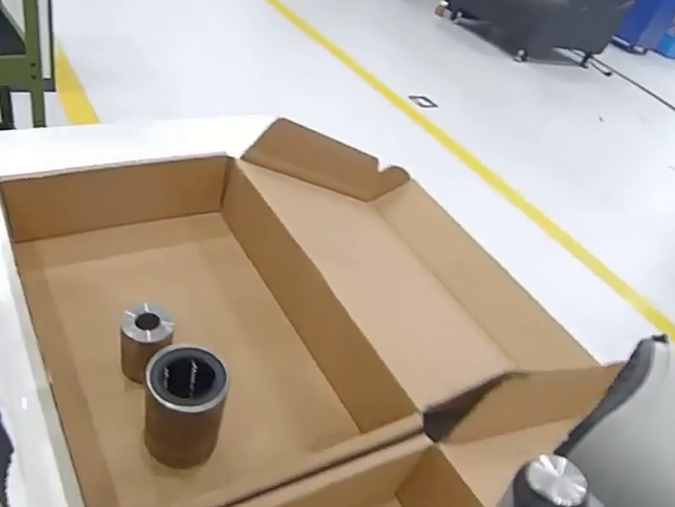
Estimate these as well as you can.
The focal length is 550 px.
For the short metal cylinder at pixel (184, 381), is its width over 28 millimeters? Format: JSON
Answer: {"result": true}
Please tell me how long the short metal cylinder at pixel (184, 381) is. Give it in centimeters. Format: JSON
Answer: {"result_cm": 8.0}
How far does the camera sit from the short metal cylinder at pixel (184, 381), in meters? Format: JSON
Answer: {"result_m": 0.350}
